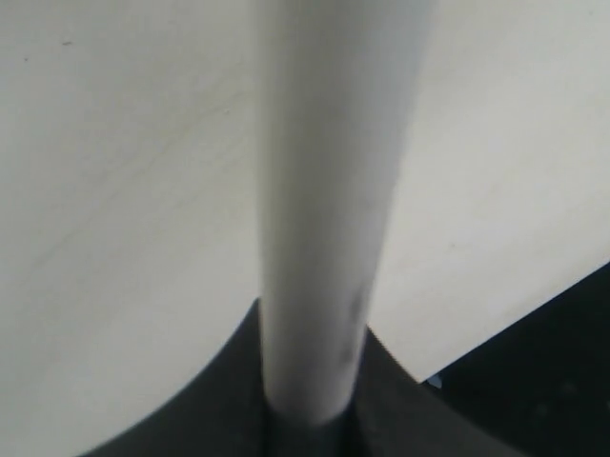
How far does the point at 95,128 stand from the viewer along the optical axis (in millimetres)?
199

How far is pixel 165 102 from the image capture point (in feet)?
0.65

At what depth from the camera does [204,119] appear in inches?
8.00

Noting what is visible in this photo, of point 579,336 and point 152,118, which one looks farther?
point 579,336

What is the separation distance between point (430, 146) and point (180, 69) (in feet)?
0.39

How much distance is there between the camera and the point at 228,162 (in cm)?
21.2

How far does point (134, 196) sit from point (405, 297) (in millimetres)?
147

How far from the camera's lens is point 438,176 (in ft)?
0.75

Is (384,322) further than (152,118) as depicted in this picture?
Yes

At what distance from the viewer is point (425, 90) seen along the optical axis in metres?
0.21

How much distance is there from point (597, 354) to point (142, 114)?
0.962 ft

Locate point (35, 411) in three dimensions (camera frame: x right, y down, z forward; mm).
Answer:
(-140, 107, 248)

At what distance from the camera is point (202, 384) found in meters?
0.08

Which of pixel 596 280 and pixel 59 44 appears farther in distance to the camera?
pixel 596 280

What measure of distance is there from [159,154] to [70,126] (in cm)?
3.7

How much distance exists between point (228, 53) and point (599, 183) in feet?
0.64

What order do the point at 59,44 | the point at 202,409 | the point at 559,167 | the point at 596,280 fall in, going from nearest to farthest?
the point at 202,409, the point at 59,44, the point at 559,167, the point at 596,280

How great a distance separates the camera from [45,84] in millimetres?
190

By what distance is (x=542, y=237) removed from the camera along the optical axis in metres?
0.25

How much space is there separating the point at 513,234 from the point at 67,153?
0.716ft

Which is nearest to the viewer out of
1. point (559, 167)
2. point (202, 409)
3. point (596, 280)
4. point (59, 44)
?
point (202, 409)

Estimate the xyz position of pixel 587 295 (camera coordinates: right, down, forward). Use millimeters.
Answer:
(162, 50, 270)

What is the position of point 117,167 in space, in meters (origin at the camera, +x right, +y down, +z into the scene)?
(-0.081, -0.018, 0.206)
